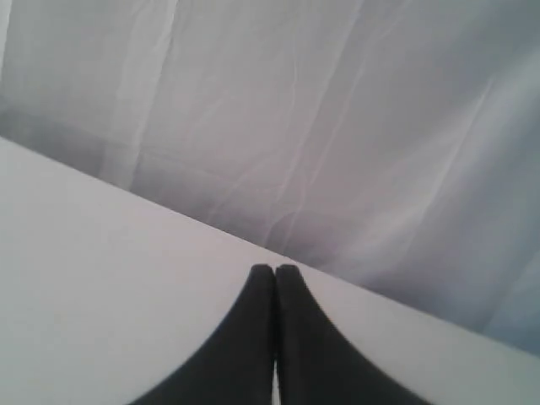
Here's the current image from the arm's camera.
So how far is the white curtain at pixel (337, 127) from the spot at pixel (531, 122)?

320 millimeters

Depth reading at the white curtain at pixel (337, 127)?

730 millimeters

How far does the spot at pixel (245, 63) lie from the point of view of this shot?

711 millimeters

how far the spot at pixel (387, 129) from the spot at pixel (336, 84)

119 millimeters

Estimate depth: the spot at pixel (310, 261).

829 millimeters

